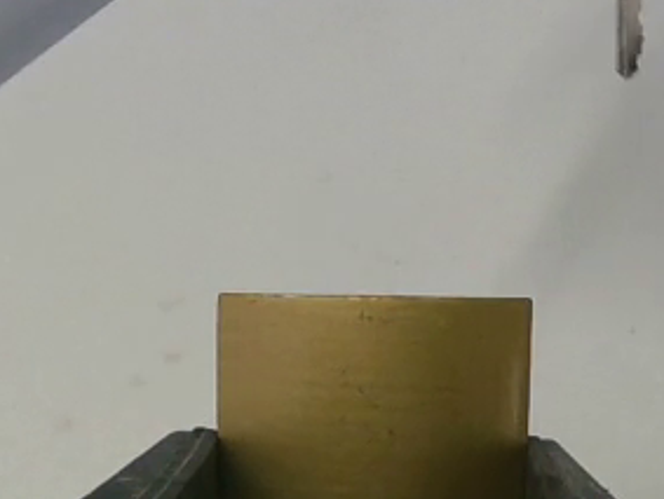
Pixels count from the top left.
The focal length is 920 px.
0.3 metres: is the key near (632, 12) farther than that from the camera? Nope
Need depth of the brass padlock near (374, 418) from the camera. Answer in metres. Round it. 0.13
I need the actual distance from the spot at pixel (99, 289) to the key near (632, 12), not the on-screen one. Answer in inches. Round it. 10
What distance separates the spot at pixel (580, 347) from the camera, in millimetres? 308
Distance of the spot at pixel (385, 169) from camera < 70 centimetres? Yep
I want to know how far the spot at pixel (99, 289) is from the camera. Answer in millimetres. 405
